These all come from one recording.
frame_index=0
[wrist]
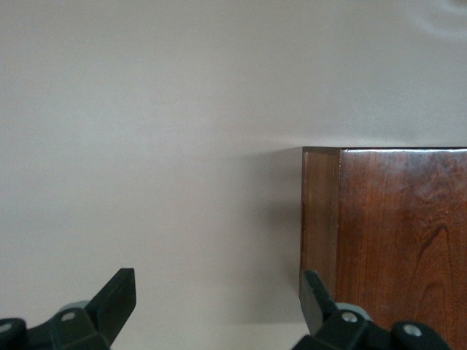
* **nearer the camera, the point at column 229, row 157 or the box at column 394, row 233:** The box at column 394, row 233
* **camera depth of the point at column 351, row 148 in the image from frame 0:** 40 cm
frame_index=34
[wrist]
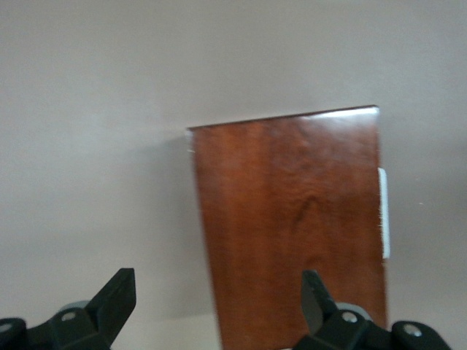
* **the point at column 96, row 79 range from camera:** 56 cm
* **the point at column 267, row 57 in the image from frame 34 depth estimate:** 57 cm
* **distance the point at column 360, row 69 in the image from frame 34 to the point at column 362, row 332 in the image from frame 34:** 60 cm
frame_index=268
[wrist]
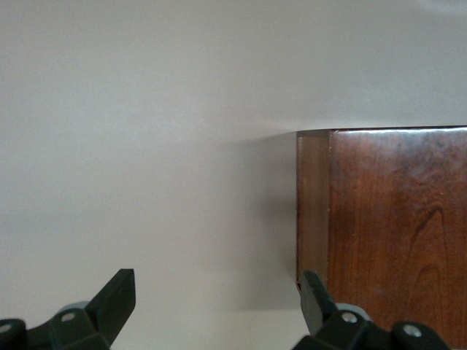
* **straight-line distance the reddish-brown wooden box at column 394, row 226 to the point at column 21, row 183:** 73 cm
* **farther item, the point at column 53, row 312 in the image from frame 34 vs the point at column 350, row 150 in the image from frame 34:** The point at column 53, row 312 in the image from frame 34
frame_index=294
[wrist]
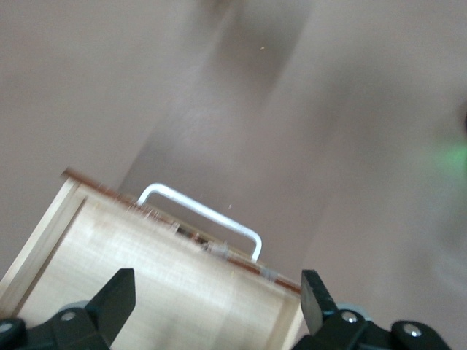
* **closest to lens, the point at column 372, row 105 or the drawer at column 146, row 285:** The drawer at column 146, row 285
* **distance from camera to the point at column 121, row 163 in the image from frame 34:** 59 cm
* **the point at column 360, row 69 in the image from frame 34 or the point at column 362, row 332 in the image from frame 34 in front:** The point at column 362, row 332 in the image from frame 34
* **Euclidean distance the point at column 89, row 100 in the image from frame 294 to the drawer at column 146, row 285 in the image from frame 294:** 34 cm
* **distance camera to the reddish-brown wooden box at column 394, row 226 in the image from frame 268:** 41 cm
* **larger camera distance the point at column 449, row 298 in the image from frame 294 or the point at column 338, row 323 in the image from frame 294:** The point at column 449, row 298 in the image from frame 294
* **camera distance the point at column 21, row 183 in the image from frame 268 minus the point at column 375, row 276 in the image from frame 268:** 19 cm
